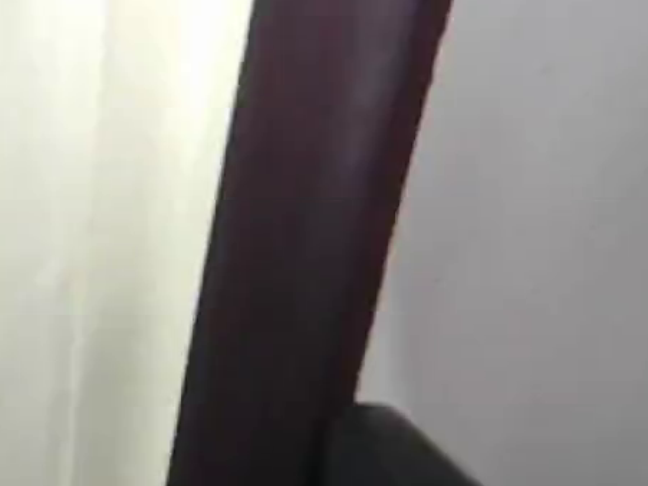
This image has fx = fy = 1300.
the surface at [589, 0] depth from viewpoint ... 31.7 centimetres
farthest of the surface at [390, 391] and the surface at [615, 220] ... the surface at [390, 391]
the surface at [601, 105] distance to camera ... 30.8 centimetres
the surface at [427, 322] distance to camera ... 35.7 centimetres
